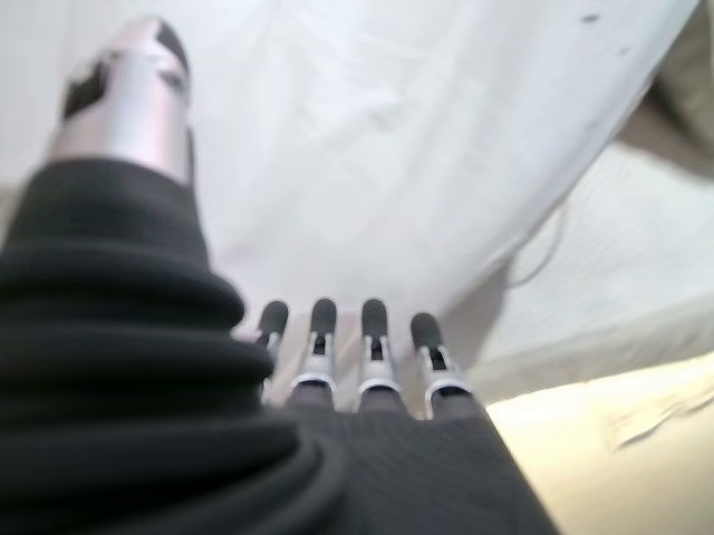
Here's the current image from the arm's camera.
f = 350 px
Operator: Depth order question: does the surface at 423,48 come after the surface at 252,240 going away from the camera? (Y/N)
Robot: Y
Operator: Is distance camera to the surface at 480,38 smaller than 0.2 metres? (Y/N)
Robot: N
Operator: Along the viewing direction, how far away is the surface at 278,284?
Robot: 0.264 metres
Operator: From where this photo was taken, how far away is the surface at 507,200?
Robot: 0.321 metres
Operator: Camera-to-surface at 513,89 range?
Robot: 0.336 metres
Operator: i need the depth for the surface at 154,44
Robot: 0.083 metres
